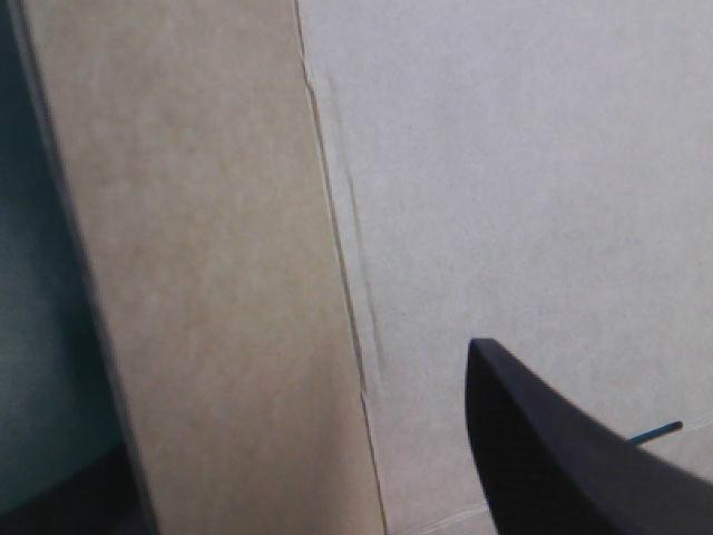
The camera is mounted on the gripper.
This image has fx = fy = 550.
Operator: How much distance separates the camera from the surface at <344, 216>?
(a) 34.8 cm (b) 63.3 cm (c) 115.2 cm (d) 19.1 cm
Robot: d
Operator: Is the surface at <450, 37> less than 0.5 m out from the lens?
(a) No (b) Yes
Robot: b
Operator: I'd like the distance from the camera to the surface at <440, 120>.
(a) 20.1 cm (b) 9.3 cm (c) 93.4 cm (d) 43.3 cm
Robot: a
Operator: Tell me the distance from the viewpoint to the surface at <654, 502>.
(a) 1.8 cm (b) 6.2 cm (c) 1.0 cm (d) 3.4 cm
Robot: b
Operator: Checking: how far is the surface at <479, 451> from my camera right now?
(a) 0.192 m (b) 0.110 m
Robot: b
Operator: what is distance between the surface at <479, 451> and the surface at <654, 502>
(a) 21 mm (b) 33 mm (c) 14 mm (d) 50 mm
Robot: d
